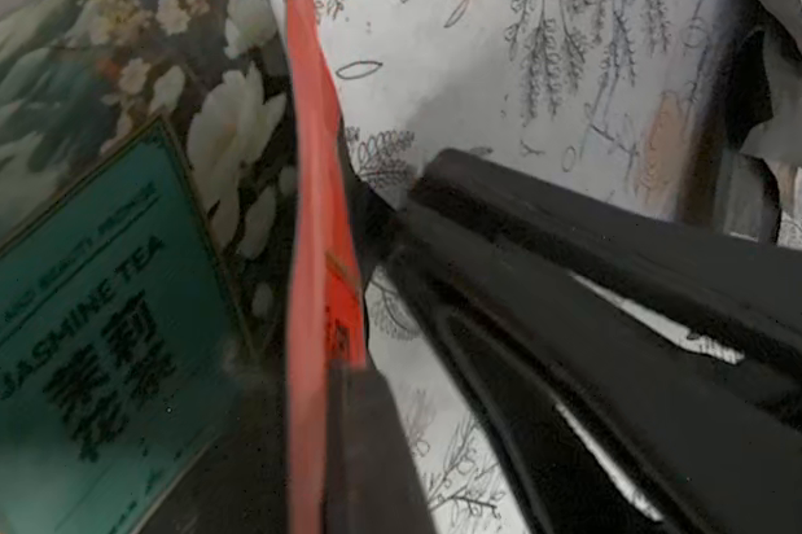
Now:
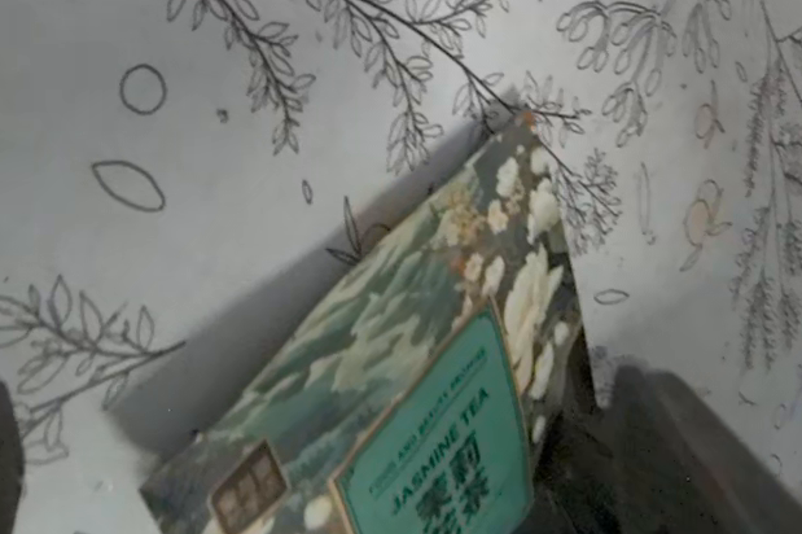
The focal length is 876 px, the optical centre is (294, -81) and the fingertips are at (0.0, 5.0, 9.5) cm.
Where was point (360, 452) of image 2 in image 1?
out of view
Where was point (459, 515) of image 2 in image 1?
[124, 399]
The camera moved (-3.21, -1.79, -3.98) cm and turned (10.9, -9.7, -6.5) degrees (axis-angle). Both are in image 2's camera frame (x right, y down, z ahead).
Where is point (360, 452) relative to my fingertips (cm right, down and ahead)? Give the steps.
Match in image 1: out of view, so can't triangulate
Depth: about 12.4 cm
Right of the camera: about 0.9 cm
Down from the camera: about 7.1 cm
From the fingertips = (right, down, depth) - fingertips = (0.9, 7.1, 12.4) - (0.0, 5.0, 9.5) = (0.9, 2.1, 2.9) cm
Between the fingers? no
